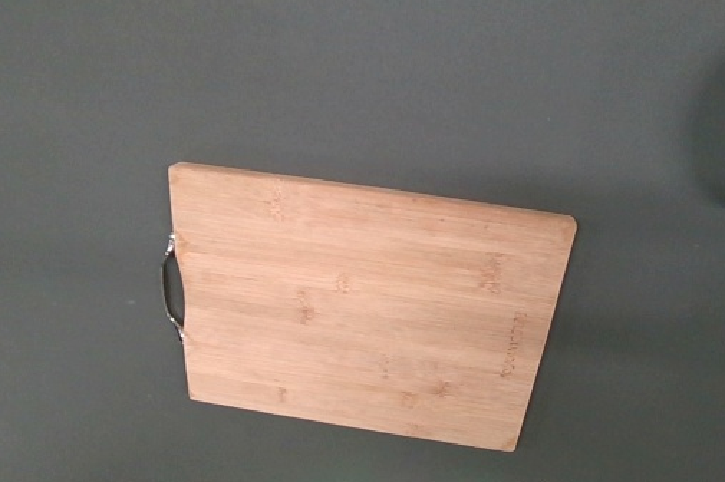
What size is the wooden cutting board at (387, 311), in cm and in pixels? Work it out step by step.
True size ~ 32.5 cm
Edge pixels: (182, 280), (545, 335)
Apparent size = sqrt((545 - 182)**2 + (335 - 280)**2) = 367 px
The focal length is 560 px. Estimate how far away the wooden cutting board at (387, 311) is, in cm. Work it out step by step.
Depth = focal length * true size / apparent size = 560 * 32.5 / 367 = 49.6 cm
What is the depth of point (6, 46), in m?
0.434
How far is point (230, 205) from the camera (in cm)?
46.0
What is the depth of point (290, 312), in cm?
50.1
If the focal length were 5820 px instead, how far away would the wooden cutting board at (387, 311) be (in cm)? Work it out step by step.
Depth = focal length * true size / apparent size = 5820 * 32.5 / 367 = 515.4 cm
